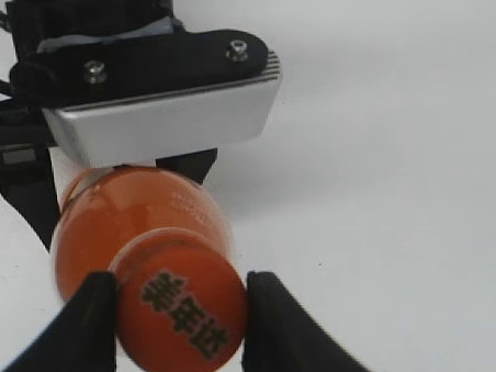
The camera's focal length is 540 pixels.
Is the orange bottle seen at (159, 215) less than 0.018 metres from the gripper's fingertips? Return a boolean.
false

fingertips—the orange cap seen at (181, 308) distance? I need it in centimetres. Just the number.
1.1

